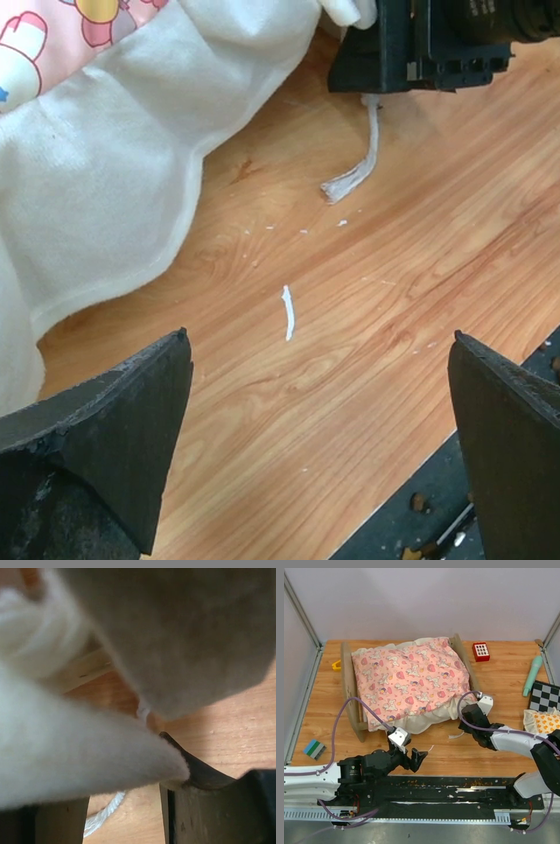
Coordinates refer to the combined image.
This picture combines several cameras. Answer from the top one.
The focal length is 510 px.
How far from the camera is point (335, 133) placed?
35.1cm

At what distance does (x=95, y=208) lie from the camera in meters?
0.190

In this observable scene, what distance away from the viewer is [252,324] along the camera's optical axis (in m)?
0.284

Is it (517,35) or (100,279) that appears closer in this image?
(100,279)

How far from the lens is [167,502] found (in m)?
0.241

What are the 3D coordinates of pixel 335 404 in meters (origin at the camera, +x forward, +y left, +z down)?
(0.270, -0.030, 0.067)

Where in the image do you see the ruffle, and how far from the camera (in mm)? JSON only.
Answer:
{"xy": [54, 199], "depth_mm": 180}

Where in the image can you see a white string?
[373, 150]

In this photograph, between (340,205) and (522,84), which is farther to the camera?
(522,84)

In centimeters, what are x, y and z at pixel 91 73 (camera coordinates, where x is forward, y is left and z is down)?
(17.7, 6.3, -7.0)

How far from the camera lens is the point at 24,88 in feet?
0.527

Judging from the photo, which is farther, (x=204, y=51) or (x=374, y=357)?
(x=374, y=357)

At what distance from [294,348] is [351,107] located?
0.622 feet

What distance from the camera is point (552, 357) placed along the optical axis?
316mm

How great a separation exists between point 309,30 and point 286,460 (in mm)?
214

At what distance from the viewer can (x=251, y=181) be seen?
32.5cm

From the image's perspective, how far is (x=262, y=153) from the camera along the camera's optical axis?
1.104 ft

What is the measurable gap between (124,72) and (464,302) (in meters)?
0.226
